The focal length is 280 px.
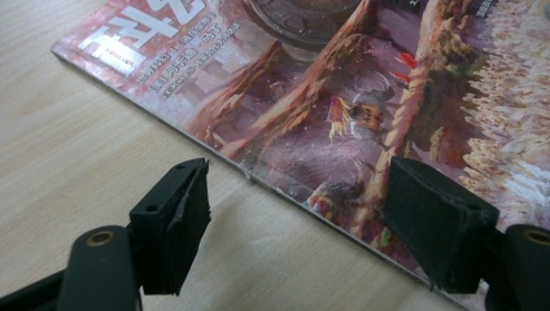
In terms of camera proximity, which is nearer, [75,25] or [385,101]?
[385,101]

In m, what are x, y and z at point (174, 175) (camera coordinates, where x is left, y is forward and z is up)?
(0.029, 0.082, -0.006)

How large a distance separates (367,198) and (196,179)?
68 mm

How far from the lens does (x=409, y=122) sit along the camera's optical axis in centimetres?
12.7

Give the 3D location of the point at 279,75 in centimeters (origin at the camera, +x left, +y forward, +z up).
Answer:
(-0.2, 14.2, 4.0)

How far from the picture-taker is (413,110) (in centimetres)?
13.0

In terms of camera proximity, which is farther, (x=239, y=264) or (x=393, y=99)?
(x=393, y=99)

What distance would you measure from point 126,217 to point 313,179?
0.262 feet

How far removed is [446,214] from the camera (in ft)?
0.223

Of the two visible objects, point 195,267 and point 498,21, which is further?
point 498,21

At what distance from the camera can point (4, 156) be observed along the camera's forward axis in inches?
5.19

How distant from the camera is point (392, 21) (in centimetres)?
15.4

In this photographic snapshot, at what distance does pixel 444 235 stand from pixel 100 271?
0.251 feet

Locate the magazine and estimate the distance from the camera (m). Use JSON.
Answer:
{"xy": [337, 97], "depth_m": 0.134}

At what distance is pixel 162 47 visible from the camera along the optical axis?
0.156 m

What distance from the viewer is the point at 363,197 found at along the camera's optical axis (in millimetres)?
114

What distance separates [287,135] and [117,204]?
7.9 cm

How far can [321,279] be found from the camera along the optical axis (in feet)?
0.341
